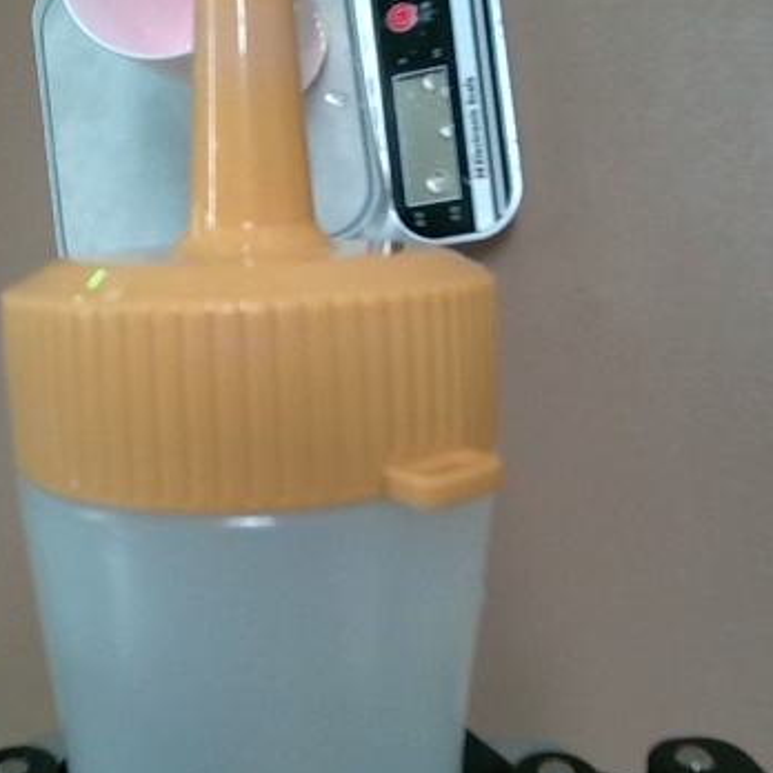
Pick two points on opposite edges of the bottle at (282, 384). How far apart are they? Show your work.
Actual span ≈ 5.0 cm
Opposite edges: (10, 394), (496, 377)
Span in pixels = √((496 − 10)² + (394 − 377)²) = 486 px
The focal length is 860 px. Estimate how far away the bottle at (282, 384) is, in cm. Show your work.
Depth = focal length × actual span ÷ span in pixels = 860 × 5.0 ÷ 486 = 8.8 cm
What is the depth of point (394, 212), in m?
0.35
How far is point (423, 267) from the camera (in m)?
0.09
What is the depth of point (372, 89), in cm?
34.8
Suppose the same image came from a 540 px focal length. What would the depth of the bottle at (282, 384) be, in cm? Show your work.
Depth = focal length × actual span ÷ span in pixels = 540 × 5.0 ÷ 486 = 5.6 cm
